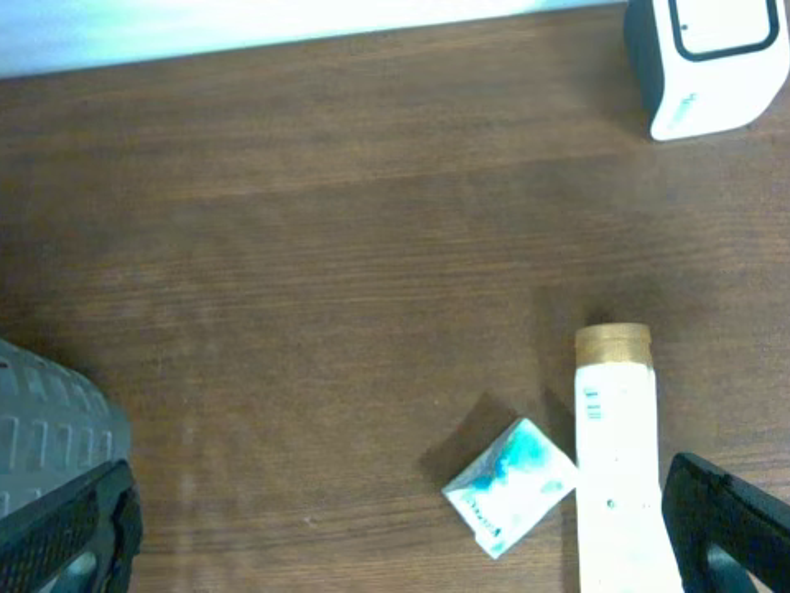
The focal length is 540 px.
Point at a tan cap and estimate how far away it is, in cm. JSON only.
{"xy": [609, 343], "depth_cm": 35.3}
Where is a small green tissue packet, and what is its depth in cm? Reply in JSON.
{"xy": [519, 478], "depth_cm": 33.4}
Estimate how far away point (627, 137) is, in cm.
43.5
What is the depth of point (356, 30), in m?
0.482
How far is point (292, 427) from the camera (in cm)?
38.7
